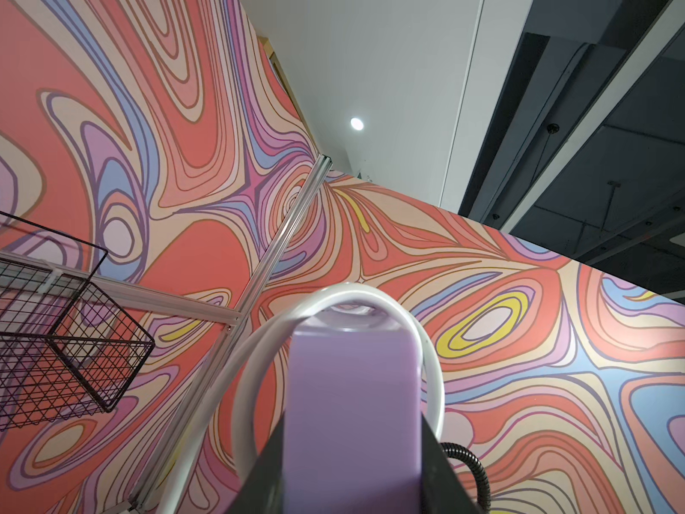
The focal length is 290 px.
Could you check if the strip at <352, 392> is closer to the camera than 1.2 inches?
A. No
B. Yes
A
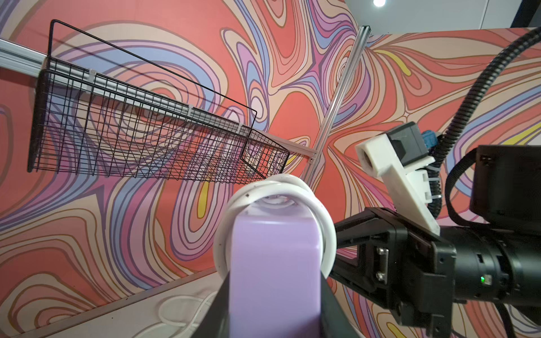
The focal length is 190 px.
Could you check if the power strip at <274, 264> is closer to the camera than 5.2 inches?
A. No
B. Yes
B
